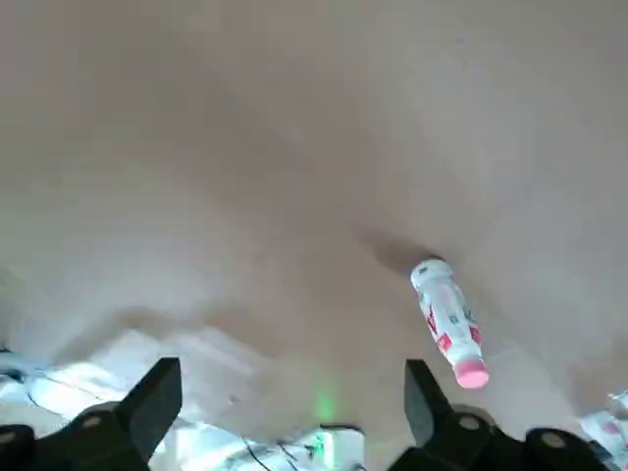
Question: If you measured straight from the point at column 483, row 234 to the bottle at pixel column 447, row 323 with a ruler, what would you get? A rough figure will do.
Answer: 0.16 meters

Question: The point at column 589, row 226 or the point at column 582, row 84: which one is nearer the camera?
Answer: The point at column 582, row 84

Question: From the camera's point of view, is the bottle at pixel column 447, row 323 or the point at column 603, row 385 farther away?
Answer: The point at column 603, row 385

